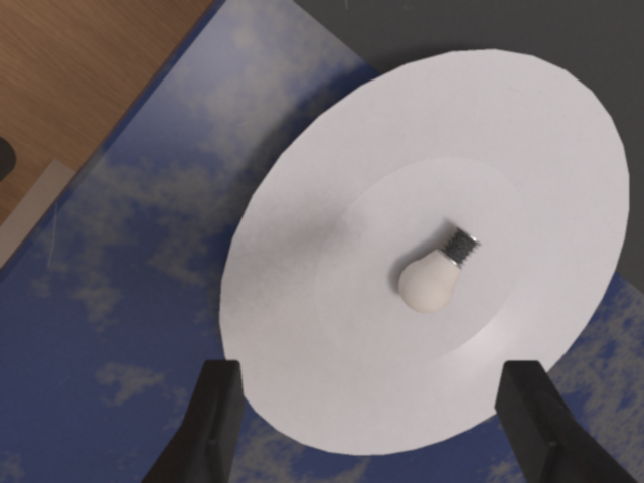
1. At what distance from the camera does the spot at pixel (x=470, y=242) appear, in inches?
7.5
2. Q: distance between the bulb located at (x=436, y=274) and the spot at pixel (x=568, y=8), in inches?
4.7
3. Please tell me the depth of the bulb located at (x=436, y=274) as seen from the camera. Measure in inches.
7.4
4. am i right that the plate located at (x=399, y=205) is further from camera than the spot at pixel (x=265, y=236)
Yes
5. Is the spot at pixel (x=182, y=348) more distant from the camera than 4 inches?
Yes
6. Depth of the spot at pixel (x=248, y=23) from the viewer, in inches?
5.8
